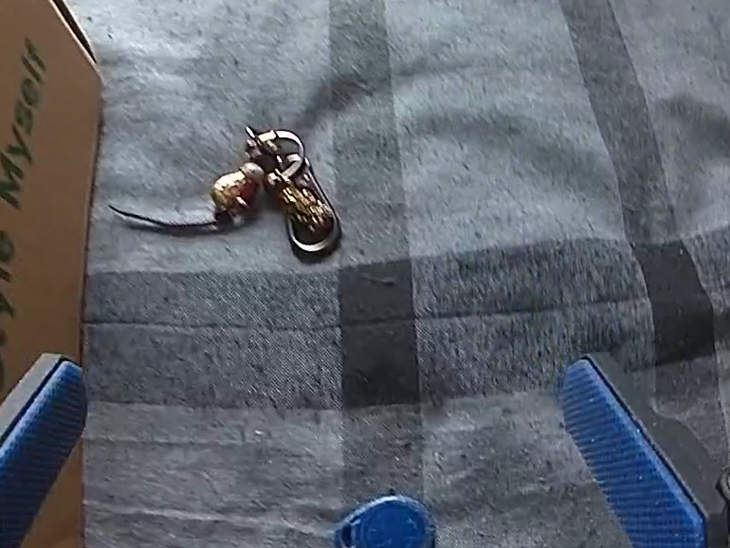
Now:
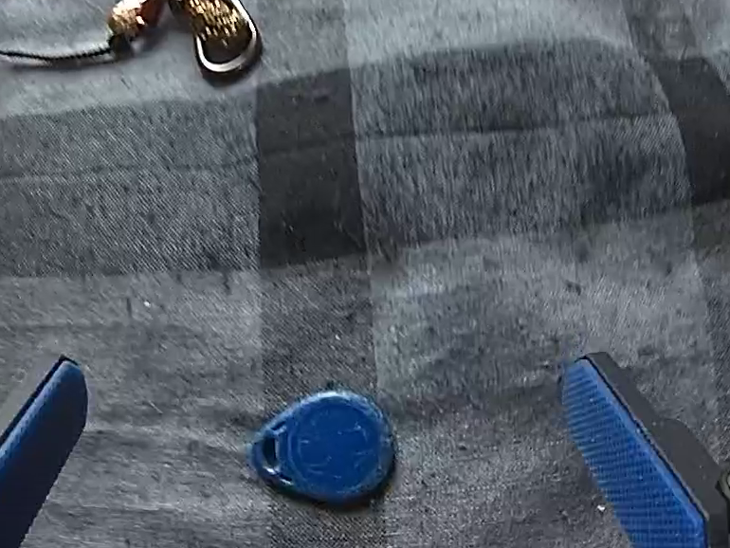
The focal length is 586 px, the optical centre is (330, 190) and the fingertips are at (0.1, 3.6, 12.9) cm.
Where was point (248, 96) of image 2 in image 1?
[332, 275]
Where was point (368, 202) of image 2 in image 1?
[423, 365]
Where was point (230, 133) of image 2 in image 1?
[318, 303]
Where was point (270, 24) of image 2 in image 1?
[347, 212]
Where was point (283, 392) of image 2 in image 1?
[357, 495]
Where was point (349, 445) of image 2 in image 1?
[403, 532]
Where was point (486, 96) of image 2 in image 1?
[511, 286]
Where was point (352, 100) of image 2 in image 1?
[412, 287]
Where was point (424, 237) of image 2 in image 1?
[461, 392]
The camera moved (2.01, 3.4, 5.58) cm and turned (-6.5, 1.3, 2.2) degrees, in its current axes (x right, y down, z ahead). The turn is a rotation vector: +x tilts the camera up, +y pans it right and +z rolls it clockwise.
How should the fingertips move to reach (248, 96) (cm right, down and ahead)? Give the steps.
In image 1: (332, 275)
Lens distortion: small
Corrected for the turn = (332, 275) rotated by (6.5, -1.3, -2.2) degrees = (321, 208)
Parallax in y = 208 - 96 = 112 px
Pixels from centre = 208 - 190 = 18 px
Depth = (focal length * move down - pixels from centre * move ahead) / parallax = (586 * 3.4 - 18 * 5.58) / 112 = (1992.4 - 100.44) / 112 = 1891.96 / 112 = 16.9 cm
Right of the camera = (x - centre x) * depth / focal length = (248 - 330) * 16.9 / 586 = -2.4 cm
Down from the camera = (y - centre y) * depth / focal length = (96 - 190) * 16.9 / 586 = -2.7 cm
From the fingertips = (right, down, depth) - fingertips = (-2.4, -2.7, 16.9) - (0.1, 3.6, 12.9) = (-2.5, -6.3, 4.0) cm
If I closed now, would that point be between the fingertips? no
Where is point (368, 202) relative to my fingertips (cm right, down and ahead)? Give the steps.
In image 1: (423, 365)
Lens distortion: too large to triangulate
Estimated depth ≈ 14.7 cm
Right of the camera = (x - centre x) * depth / focal length = (368 - 330) * 14.7 / 586 = 1.0 cm
Down from the camera = (y - centre y) * depth / focal length = (202 - 190) * 14.7 / 586 = 0.3 cm
From the fingertips = (right, down, depth) - fingertips = (1.0, 0.3, 14.7) - (0.1, 3.6, 12.9) = (0.9, -3.3, 1.8) cm
If I closed now, would that point be between the fingertips? no
